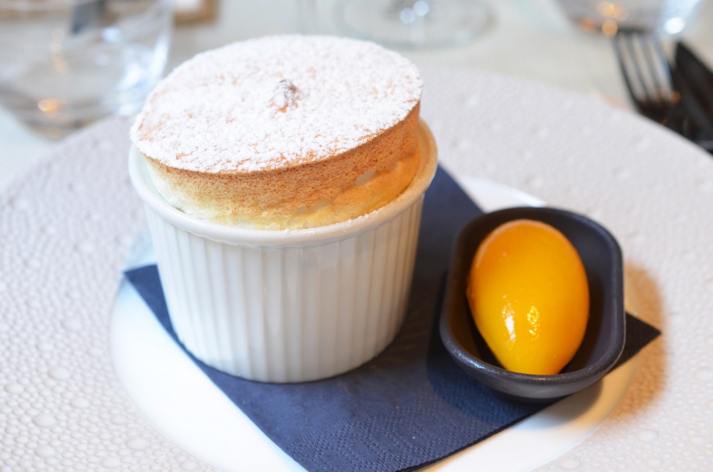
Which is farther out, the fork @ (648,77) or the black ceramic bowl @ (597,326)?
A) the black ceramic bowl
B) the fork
B) the fork
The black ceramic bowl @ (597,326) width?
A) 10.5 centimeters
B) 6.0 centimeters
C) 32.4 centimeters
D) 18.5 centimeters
B) 6.0 centimeters
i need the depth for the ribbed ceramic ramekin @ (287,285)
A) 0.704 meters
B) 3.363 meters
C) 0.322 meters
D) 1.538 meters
C) 0.322 meters
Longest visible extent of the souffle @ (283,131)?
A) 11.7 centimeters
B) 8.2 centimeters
B) 8.2 centimeters
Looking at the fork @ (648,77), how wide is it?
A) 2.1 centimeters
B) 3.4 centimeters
A) 2.1 centimeters
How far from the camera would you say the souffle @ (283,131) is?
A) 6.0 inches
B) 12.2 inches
B) 12.2 inches
